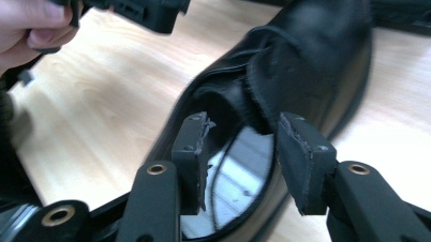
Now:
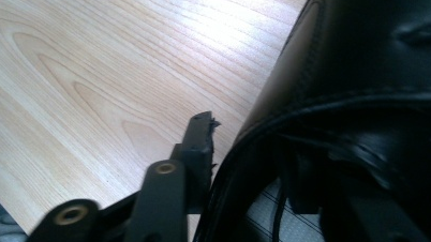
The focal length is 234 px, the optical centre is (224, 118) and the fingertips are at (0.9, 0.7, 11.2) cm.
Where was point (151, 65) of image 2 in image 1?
[161, 105]
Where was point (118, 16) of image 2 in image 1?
[146, 79]
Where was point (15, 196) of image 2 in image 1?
[54, 191]
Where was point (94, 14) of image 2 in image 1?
[133, 78]
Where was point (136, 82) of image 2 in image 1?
[150, 115]
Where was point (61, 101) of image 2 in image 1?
[102, 127]
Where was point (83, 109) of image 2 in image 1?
[114, 132]
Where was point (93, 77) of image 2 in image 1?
[124, 113]
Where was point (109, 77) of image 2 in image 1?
[134, 113]
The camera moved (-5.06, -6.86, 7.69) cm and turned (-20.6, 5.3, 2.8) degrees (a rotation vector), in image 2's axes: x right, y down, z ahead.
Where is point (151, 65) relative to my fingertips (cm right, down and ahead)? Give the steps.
In image 1: (161, 105)
Lens distortion: small
With the camera's turn undone = (161, 105) rotated by (20.6, -5.3, -2.8) degrees = (127, 17)
Parallax in y = 17 - 65 = -48 px
Pixels from centre = 17 - 118 = -101 px
Depth = (focal length · move down - pixels from centre · move ahead) / parallax = (234 · (-6.86) - (-101) · 7.69) / (-48) = (-1605.24 - (-776.69)) / (-48) = -828.55 / (-48) = 17.3 cm
Right of the camera = (x - centre x) · depth / focal length = (151 - 224) · 17.3 / 234 = -5.4 cm
Down from the camera = (y - centre y) · depth / focal length = (65 - 118) · 17.3 / 234 = -3.9 cm
Offset = (right, down, depth) - fingertips = (-5.4, -3.9, 17.3) - (0.9, 0.7, 11.2) = (-6.3, -4.6, 6.1) cm
Is that point where the fingertips would close? no
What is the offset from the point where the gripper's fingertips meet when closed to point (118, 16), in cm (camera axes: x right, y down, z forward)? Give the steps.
In image 1: (146, 79)
Lens distortion: small
With the camera's turn undone = (146, 79) rotated by (20.6, -5.3, -2.8) degrees = (103, -16)
Parallax in y = -16 - 16 = -32 px
Pixels from centre = -16 - 118 = -134 px
Depth = (focal length · move down - pixels from centre · move ahead) / parallax = (234 · (-6.86) - (-134) · 7.69) / (-32) = (-1605.24 - (-1030.46)) / (-32) = -574.78 / (-32) = 18.0 cm
Right of the camera = (x - centre x) · depth / focal length = (118 - 224) · 18.0 / 234 = -8.2 cm
Down from the camera = (y - centre y) · depth / focal length = (16 - 118) · 18.0 / 234 = -7.8 cm
Offset = (right, down, depth) - fingertips = (-8.2, -7.8, 18.0) - (0.9, 0.7, 11.2) = (-9.1, -8.5, 6.8) cm
Is that point where the fingertips would close? no
